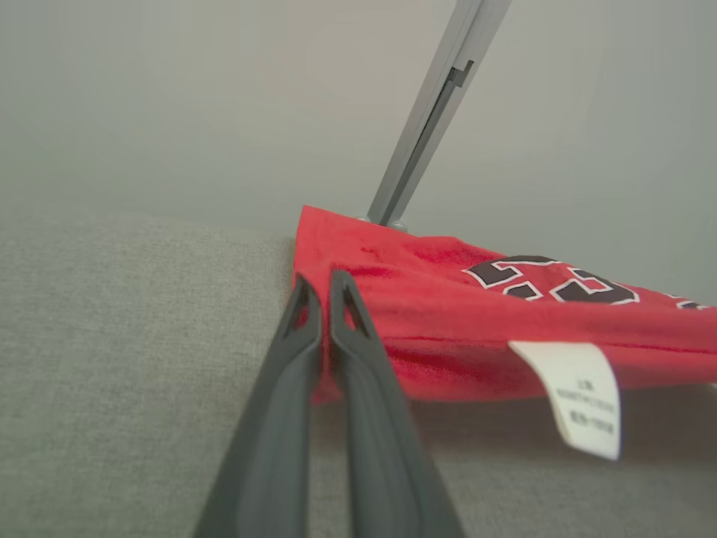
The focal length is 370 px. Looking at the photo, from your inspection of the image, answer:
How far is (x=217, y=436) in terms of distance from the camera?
147mm

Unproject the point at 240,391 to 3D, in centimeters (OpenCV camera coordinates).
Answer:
(-5.4, 5.6, 16.6)

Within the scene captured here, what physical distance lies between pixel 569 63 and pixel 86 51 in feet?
2.044

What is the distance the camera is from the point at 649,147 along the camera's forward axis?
23.59 inches

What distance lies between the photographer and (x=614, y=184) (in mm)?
640

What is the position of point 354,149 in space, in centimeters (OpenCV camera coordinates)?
(-0.6, -17.3, 52.5)

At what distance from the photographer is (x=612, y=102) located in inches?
21.45

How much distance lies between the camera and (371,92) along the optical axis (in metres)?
0.478

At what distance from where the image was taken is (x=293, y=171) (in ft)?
1.747

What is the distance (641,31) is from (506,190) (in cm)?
26.9

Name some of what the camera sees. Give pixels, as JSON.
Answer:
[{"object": "white care label", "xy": [579, 399]}]

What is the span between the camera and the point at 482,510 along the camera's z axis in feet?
0.534

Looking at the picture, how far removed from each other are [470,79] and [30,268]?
527 millimetres

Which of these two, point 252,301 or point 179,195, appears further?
point 179,195

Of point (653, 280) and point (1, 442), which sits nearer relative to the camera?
point (1, 442)

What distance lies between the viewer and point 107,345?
0.531ft

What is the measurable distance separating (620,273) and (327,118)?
2.242 feet

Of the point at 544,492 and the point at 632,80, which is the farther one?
the point at 632,80
